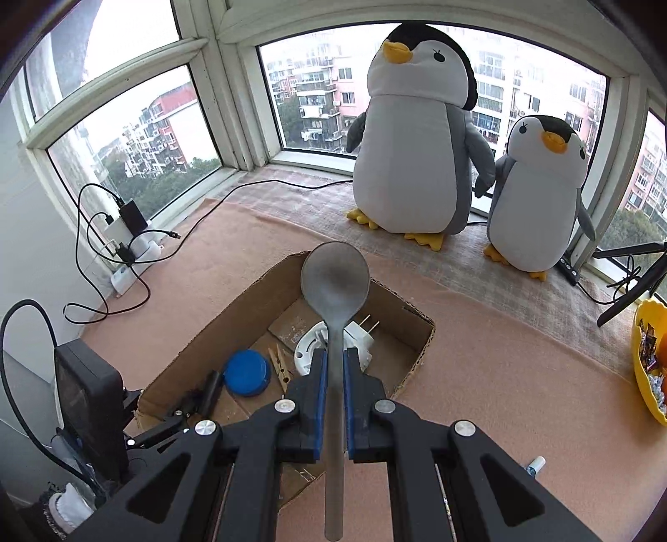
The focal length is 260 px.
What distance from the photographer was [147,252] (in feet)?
1.306

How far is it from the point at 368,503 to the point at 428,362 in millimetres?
155

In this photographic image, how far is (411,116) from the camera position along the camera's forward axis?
0.778 ft

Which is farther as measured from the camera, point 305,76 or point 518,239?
point 305,76

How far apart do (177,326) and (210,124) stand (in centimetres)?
48.1

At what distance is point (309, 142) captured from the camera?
52.8 cm

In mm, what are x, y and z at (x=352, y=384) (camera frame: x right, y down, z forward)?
(7, 36, 93)

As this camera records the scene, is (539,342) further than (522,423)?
Yes

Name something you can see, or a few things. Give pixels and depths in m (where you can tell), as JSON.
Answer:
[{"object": "pink felt mat", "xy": [480, 367], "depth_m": 0.232}, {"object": "grey woven cloth", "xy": [492, 271], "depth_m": 0.305}, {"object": "small penguin", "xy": [538, 196], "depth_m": 0.215}, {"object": "yellow bowl", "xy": [640, 374]}, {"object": "large penguin", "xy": [413, 142], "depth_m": 0.258}]

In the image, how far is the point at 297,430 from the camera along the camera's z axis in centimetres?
7.2

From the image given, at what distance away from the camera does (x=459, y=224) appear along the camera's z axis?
32.0cm

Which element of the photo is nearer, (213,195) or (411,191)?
(411,191)

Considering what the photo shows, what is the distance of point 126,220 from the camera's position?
14.03 inches

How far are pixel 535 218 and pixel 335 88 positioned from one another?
0.414 m

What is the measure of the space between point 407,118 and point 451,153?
0.217 feet

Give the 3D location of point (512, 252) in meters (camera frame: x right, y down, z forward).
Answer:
(0.237, -0.050, 0.282)

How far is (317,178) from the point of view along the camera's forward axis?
1.634ft

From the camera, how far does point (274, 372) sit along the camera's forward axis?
0.846 feet
